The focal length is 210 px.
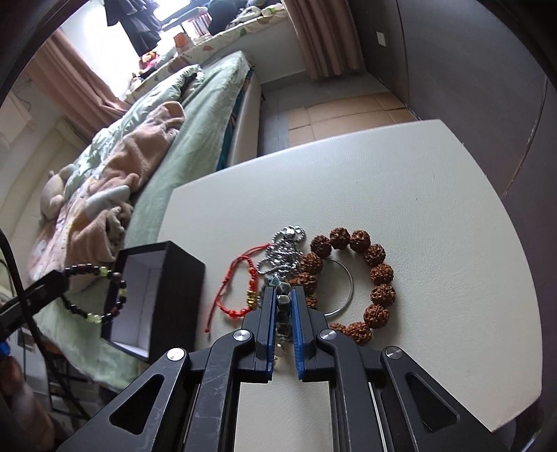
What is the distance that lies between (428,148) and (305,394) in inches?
11.13

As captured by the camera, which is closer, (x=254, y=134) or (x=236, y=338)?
(x=236, y=338)

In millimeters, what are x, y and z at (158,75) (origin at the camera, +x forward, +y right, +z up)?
(1132, -997, 1323)

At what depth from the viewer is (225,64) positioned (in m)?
0.840

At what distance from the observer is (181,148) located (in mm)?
427

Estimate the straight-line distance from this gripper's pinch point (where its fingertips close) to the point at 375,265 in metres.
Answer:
0.079

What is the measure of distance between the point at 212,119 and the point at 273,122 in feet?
2.399

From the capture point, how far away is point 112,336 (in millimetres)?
171

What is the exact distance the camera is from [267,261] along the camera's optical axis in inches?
8.02

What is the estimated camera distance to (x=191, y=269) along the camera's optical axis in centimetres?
20.4

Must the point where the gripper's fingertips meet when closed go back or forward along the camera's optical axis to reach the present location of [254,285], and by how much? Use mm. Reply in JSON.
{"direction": "forward", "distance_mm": 65}

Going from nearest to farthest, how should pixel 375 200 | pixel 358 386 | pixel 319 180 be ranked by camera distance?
pixel 358 386
pixel 375 200
pixel 319 180

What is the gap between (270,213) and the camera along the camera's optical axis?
0.754 feet

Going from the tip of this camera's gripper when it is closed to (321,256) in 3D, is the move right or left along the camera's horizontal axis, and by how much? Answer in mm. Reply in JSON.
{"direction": "right", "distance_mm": 32}

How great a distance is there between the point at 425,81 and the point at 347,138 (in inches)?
31.91

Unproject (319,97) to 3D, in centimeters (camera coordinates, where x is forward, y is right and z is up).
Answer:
(115.4, 24.3, 92.0)

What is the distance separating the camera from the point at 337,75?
124.5 centimetres

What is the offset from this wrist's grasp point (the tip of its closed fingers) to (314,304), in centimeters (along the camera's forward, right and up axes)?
(2.9, 2.4, -1.4)

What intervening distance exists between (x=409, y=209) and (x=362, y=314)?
4.17 inches

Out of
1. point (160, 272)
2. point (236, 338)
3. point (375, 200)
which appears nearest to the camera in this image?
point (236, 338)

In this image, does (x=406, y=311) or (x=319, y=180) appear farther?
(x=319, y=180)

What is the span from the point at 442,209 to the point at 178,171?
430 millimetres

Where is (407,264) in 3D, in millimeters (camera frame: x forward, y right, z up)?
(155, 104, -21)

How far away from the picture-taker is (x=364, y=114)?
930 millimetres

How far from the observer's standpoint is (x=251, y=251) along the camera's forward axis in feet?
0.705

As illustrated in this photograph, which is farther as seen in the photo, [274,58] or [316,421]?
[274,58]

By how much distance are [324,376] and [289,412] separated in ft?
0.370
